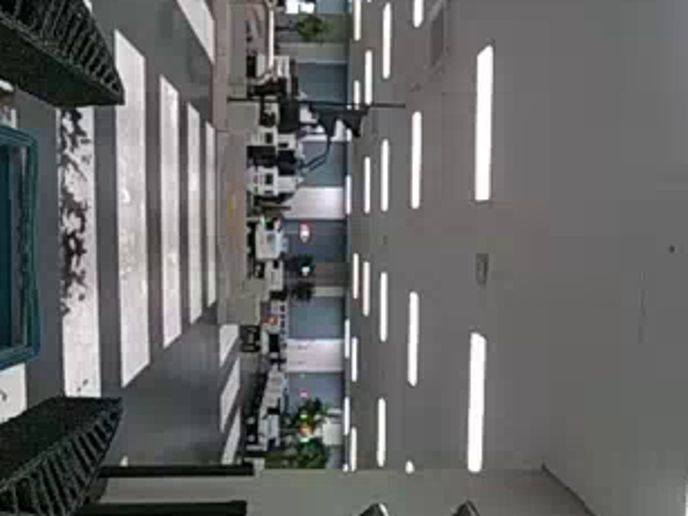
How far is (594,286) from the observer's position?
2.684 meters

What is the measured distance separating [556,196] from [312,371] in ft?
37.210

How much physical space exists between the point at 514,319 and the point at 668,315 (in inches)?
60.04

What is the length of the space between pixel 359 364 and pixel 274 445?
9.219 ft

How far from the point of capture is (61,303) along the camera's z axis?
2.228 metres

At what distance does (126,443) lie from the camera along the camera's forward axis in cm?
309.6

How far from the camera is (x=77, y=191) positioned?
7.783 ft

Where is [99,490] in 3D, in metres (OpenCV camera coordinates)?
(-1.369, 1.303, 2.625)

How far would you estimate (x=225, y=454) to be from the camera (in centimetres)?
705.3

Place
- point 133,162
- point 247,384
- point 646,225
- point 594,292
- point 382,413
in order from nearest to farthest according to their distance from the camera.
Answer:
1. point 646,225
2. point 594,292
3. point 133,162
4. point 382,413
5. point 247,384

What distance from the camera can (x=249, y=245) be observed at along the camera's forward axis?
9.250 metres

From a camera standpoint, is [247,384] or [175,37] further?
[247,384]

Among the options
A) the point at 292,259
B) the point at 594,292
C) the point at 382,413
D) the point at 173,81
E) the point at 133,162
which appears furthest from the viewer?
the point at 292,259

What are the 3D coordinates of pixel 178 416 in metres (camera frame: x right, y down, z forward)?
(-1.550, 1.477, 4.438)

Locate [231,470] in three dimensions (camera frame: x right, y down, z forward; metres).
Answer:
(-0.622, 1.172, 2.653)

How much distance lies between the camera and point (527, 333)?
3454 mm

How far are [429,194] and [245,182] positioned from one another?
3.325 m

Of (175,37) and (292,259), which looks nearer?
(175,37)

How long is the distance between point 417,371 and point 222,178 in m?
3.732

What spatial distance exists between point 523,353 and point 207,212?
3860 millimetres

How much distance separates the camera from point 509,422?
3714mm

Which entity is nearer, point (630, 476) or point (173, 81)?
point (630, 476)

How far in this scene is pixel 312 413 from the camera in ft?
36.116
